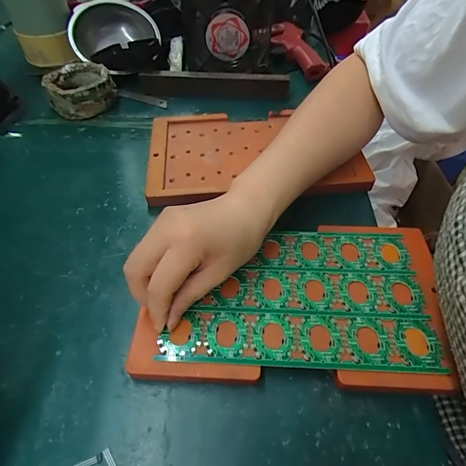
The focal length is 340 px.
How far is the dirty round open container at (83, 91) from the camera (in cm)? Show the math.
Edge pixels: (41, 84), (116, 84)
Physical size ~ 10.3 cm
Size in pixels = 116 - 41 = 75 px
Depth = focal length * physical size / size in pixels = 340 * 10.3 / 75 = 46.7 cm
